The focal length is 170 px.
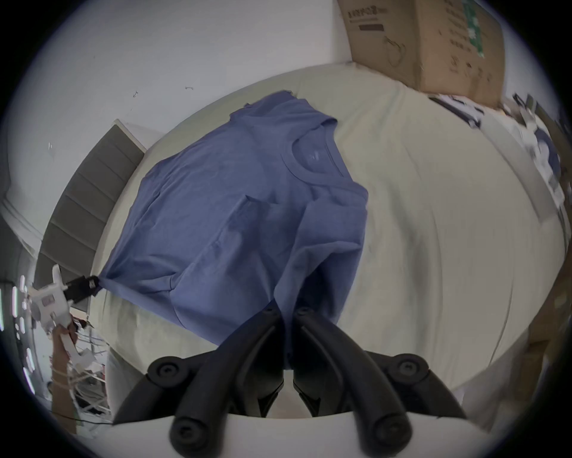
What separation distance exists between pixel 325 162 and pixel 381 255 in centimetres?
14.7

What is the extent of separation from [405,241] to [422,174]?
0.350 ft

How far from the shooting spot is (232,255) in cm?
19.3

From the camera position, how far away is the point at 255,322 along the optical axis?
0.077 metres

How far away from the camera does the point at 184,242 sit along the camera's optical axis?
0.243m

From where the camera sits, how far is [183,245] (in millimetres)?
241

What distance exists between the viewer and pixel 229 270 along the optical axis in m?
0.187

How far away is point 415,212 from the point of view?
0.153 meters

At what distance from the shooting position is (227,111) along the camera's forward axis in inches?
19.79

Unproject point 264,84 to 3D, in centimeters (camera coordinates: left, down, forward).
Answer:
(9.7, -66.3, 58.7)

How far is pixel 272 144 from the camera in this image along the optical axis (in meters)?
0.271

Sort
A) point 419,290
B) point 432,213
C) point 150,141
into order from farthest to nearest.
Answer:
point 150,141 > point 432,213 > point 419,290

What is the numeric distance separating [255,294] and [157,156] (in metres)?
0.803

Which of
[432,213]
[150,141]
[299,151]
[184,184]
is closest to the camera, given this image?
[432,213]

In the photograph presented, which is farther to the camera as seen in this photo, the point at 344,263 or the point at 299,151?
the point at 299,151

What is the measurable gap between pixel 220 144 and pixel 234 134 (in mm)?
37

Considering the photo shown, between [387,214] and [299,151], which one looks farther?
[299,151]

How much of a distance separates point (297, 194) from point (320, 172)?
0.149 ft

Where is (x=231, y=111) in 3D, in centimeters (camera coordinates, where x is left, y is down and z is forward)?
(19.5, -42.3, 49.1)

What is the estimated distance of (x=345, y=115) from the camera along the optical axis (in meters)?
0.270

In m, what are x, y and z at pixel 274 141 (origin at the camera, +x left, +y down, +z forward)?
(0.021, -0.156, 0.274)

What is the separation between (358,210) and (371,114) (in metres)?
0.236
